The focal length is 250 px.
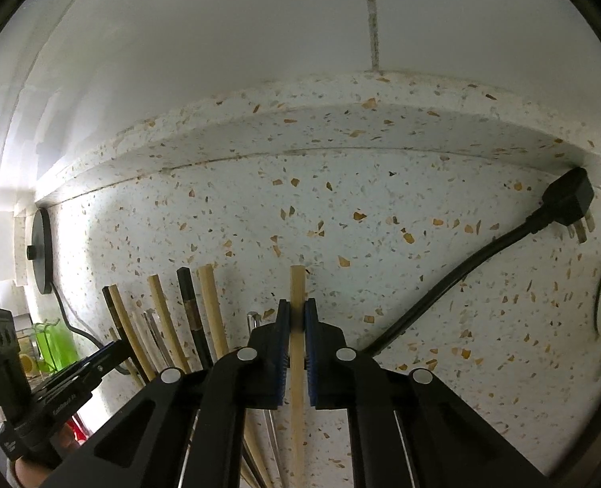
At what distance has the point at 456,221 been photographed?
0.350ft

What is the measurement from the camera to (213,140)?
4.38 inches

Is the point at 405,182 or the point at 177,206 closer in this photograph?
the point at 405,182

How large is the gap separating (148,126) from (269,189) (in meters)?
0.079

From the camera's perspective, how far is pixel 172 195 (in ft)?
0.506

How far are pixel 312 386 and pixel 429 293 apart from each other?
0.077 m

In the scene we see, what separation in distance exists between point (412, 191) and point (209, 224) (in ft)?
0.388

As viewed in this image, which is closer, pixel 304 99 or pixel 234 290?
pixel 304 99

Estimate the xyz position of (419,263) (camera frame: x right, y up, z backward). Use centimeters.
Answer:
(6.0, -1.0, -11.3)

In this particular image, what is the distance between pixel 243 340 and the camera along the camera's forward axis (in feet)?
0.464

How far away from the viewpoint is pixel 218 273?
0.475ft

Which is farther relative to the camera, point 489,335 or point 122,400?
point 122,400

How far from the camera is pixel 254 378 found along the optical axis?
2.68 inches

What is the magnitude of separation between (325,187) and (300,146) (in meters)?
0.025

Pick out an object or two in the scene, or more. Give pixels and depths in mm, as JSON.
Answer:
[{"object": "raised counter ledge", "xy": [343, 113], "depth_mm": 85}]

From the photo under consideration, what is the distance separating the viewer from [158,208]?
0.520ft

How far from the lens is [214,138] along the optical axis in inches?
4.30

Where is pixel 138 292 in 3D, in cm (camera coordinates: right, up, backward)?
(-13.4, -4.0, -16.9)
